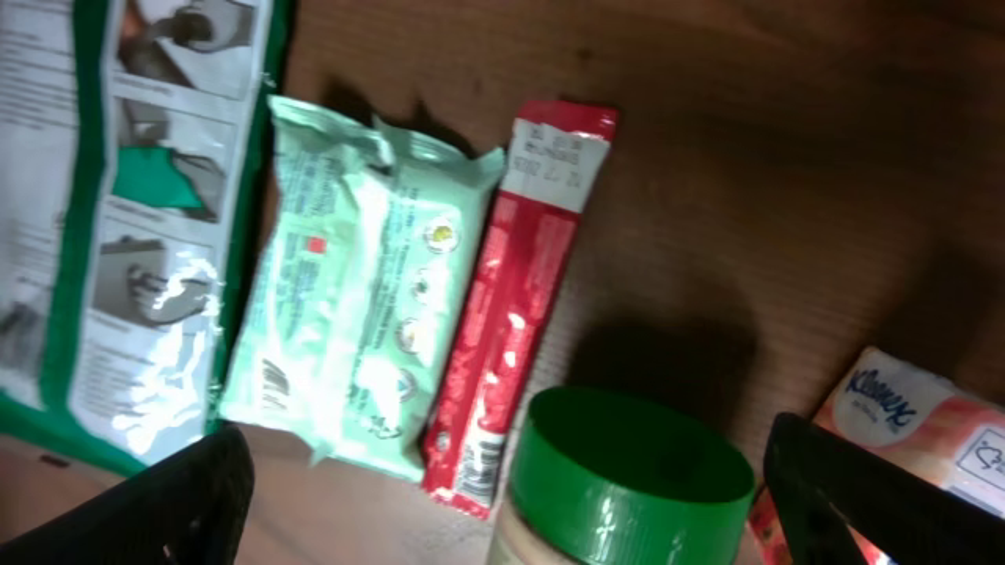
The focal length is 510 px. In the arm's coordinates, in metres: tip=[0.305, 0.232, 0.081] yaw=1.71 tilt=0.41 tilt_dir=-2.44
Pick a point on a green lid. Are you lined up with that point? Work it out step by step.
Green lid: at (633, 484)
Where the gripper would land: (556, 355)
Error right in the image ≈ 0.026 m
Error up in the image ≈ -0.015 m
Image right, in the arm's axes = (cos(yaw), sin(yaw)) = (cos(1.71), sin(1.71)) = (-0.139, 0.990)
Image up, in the arm's axes = (-sin(yaw), cos(yaw)) = (-0.990, -0.139)
Move = error right × image right + error up × image up = 0.026 × (-0.139, 0.990) + (-0.015) × (-0.990, -0.139) = (0.011, 0.028) m
Target = tip + move = (0.305, 0.232) + (0.011, 0.028) = (0.316, 0.260) m
Distance to move = √(0.011² + 0.028²) = 0.030 m
Lined up (within 0.02 m)? 0.030 ≥ 0.02, so no
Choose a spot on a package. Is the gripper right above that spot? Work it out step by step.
Package: at (562, 131)
Where the gripper would land: (556, 355)
Error right in the image ≈ 0.002 m
Error up in the image ≈ 0.078 m
Image right, in the arm's axes = (cos(yaw), sin(yaw)) = (cos(1.71), sin(1.71)) = (-0.139, 0.990)
Image up, in the arm's axes = (-sin(yaw), cos(yaw)) = (-0.990, -0.139)
Move = error right × image right + error up × image up = 0.002 × (-0.139, 0.990) + 0.078 × (-0.990, -0.139) = (-0.077, -0.009) m
Target = tip + move = (0.305, 0.232) + (-0.077, -0.009) = (0.228, 0.223) m
Distance to move = √((-0.077)² + (-0.009)²) = 0.078 m
Lined up (within 0.02 m)? 0.078 ≥ 0.02, so no
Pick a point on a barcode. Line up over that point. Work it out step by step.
Barcode: at (482, 452)
Where the gripper would land: (556, 355)
Error right in the image ≈ -0.025 m
Error up in the image ≈ -0.035 m
Image right, in the arm's axes = (cos(yaw), sin(yaw)) = (cos(1.71), sin(1.71)) = (-0.139, 0.990)
Image up, in the arm's axes = (-sin(yaw), cos(yaw)) = (-0.990, -0.139)
Move = error right × image right + error up × image up = -0.025 × (-0.139, 0.990) + (-0.035) × (-0.990, -0.139) = (0.038, -0.020) m
Target = tip + move = (0.305, 0.232) + (0.038, -0.020) = (0.343, 0.212) m
Distance to move = √(0.038² + (-0.020)²) = 0.043 m
Lined up to begin with (within 0.02 m)? 0.043 ≥ 0.02, so no
